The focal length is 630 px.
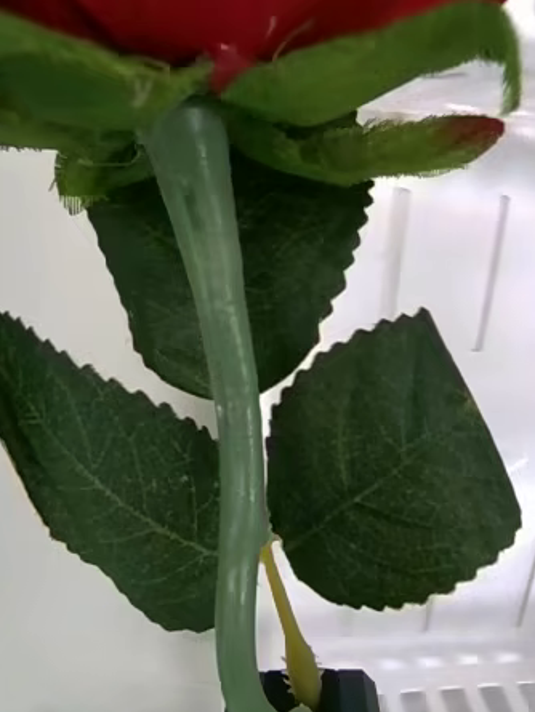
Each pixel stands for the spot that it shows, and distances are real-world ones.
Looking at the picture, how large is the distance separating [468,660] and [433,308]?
0.231 meters

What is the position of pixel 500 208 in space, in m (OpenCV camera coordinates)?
(0.106, -0.067, 0.285)

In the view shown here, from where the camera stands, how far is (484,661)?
380 millimetres

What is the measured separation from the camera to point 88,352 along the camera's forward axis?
296 millimetres

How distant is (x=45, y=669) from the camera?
355 millimetres

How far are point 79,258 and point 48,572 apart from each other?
169 mm

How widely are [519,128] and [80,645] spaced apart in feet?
1.147

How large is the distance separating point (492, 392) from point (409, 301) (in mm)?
69

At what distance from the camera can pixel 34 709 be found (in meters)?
0.364

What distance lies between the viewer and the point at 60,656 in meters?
0.353

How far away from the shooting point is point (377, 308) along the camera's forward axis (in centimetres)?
29.6

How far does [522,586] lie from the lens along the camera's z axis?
0.363 m

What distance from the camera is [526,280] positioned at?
298 millimetres

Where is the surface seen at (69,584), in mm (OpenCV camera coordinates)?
(-106, 123, 337)

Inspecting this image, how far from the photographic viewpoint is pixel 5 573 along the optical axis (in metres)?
0.331

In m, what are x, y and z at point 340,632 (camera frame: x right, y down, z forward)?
(0.043, 0.162, 0.360)
